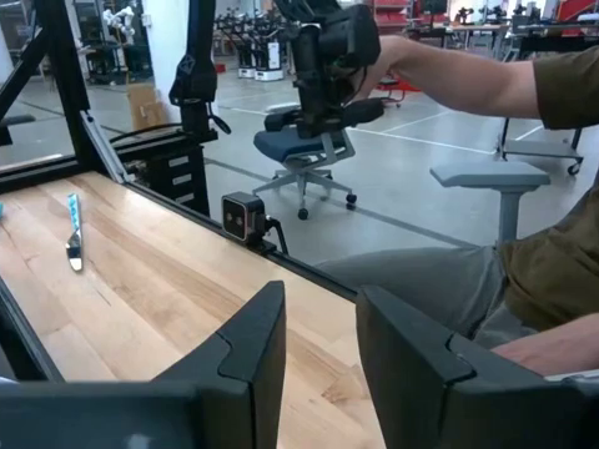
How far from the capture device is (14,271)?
1.342 feet

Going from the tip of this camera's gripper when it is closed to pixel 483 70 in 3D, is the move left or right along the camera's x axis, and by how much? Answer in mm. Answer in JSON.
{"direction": "right", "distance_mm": 216}

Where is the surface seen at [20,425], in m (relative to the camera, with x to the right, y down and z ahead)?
(-0.025, 0.018, 0.035)

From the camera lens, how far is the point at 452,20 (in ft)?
12.344

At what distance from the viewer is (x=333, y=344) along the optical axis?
0.313 m

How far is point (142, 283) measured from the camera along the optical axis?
0.386 meters

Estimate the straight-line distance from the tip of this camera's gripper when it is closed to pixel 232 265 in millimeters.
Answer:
312

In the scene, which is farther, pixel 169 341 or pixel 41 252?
pixel 41 252

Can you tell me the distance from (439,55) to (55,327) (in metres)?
0.500

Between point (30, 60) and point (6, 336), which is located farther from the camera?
point (30, 60)

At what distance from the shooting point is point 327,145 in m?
2.079

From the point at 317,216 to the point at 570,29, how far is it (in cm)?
206.5

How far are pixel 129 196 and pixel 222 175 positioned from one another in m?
1.952

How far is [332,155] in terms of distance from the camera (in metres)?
2.128

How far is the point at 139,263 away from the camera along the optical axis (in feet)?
1.372

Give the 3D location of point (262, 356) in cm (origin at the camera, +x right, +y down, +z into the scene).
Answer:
(-0.6, 2.2, 6.6)

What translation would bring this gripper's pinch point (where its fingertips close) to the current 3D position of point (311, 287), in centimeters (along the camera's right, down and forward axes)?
(0.5, 3.9, 26.7)

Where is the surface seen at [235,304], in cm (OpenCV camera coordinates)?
(-5.7, 7.1, 35.4)

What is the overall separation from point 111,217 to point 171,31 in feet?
10.386

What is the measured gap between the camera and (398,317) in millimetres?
84

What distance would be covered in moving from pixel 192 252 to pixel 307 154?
1670 mm

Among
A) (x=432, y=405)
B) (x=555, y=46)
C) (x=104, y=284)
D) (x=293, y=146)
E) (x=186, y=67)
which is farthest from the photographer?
(x=555, y=46)

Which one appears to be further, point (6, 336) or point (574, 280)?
point (574, 280)

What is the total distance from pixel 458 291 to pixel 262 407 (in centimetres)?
50.5

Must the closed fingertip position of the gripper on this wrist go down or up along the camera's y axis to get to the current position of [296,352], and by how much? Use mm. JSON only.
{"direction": "down", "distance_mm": 77}

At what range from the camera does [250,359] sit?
6.4 centimetres

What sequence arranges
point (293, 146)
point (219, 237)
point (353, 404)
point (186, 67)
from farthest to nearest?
1. point (293, 146)
2. point (186, 67)
3. point (219, 237)
4. point (353, 404)
